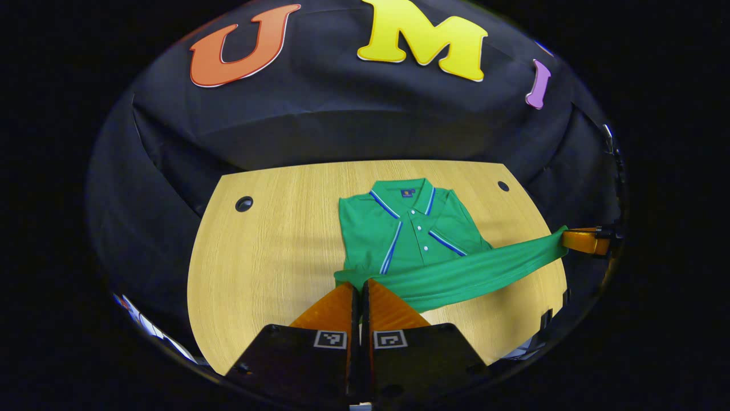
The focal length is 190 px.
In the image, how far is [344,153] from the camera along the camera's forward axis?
0.494 m

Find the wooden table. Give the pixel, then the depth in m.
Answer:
[268,251], 0.327 m

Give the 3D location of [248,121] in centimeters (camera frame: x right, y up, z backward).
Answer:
(-28.2, 24.5, -33.2)

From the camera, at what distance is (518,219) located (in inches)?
16.18

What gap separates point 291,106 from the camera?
0.332 meters

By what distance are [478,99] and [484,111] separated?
0.057 metres

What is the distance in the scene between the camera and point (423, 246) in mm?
354

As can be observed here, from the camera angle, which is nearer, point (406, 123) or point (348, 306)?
point (348, 306)

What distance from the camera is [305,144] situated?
44.1cm

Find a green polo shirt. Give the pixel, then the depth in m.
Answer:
(408, 240), 0.365 m

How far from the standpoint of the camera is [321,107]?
1.155ft

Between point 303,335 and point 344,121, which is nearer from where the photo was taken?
point 303,335

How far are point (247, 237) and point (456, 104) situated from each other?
2.094 ft

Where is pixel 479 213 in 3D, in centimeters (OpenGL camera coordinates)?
(30.6, -1.1, -41.3)

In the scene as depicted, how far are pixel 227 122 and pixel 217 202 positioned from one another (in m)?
0.252

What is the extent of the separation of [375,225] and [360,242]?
0.190 feet

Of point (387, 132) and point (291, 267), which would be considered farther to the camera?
point (387, 132)

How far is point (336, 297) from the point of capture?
117 mm

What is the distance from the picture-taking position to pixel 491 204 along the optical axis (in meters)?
0.440
